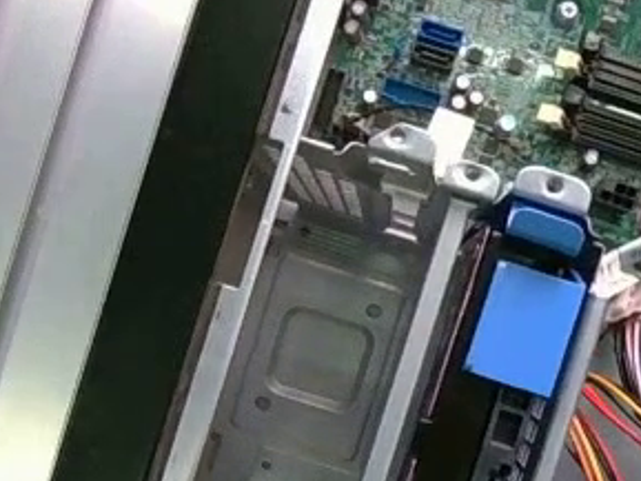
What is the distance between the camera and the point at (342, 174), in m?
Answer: It's about 0.231m away.
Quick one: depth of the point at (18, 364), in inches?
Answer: Approximately 14.2in.
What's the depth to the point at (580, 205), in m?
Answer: Looks like 0.189m.
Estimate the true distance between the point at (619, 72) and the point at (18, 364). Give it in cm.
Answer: That's roughly 26.1cm.
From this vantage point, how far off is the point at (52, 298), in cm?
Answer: I'd estimate 36.2cm.
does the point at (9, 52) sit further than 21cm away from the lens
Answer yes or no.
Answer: Yes.
